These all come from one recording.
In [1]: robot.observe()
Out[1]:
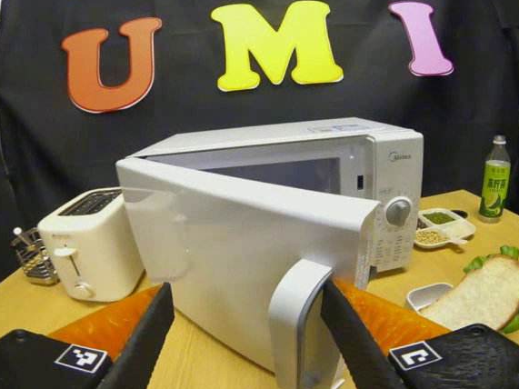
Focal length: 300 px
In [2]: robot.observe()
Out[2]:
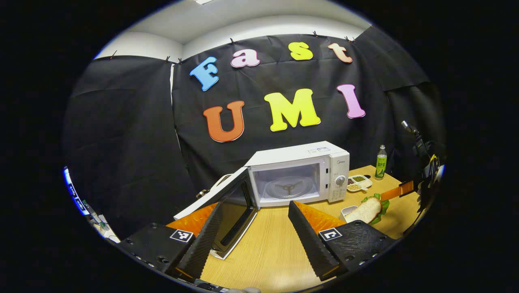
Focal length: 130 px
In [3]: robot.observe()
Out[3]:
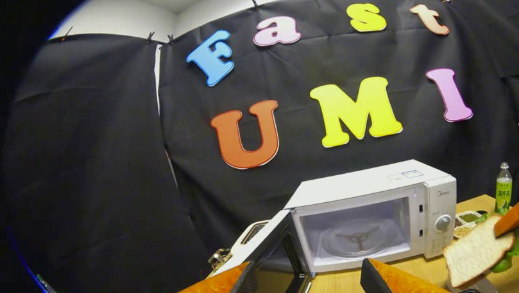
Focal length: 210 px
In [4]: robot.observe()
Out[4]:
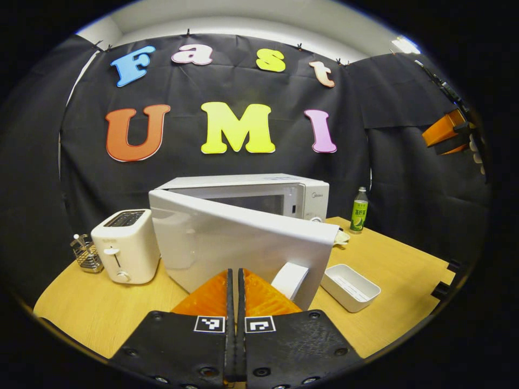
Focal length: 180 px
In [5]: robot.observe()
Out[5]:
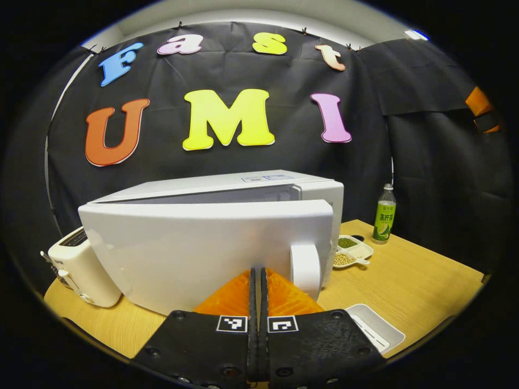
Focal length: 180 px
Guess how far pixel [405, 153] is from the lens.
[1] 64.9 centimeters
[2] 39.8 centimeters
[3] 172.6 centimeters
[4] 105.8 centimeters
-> 1
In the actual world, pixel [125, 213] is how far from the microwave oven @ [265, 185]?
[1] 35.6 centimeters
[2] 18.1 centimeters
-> 2
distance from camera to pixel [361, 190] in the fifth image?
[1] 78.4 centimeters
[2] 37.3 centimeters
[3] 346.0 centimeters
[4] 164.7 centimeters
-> 1
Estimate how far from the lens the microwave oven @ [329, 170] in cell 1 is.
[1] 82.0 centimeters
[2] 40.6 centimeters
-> 2
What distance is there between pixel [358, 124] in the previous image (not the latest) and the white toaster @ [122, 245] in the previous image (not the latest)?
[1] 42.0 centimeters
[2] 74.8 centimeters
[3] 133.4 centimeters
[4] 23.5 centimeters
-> 3
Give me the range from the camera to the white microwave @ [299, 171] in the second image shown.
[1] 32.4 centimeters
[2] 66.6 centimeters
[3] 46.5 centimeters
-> 2
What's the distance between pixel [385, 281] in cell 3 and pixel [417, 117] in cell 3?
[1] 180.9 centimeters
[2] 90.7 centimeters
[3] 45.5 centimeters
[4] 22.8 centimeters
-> 2
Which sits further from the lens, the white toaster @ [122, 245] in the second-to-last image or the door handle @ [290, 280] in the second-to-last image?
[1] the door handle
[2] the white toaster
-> 2
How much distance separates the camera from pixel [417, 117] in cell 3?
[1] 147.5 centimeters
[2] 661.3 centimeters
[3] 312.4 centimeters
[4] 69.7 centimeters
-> 4
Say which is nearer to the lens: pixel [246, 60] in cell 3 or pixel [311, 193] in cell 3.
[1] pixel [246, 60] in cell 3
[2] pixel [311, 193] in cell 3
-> 2
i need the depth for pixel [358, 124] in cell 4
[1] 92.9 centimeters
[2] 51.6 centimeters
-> 1
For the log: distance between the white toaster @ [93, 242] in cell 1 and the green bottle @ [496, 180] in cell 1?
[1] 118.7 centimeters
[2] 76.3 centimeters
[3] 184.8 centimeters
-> 2
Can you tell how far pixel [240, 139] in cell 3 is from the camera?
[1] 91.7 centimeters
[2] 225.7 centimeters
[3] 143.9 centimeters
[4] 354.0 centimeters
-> 1
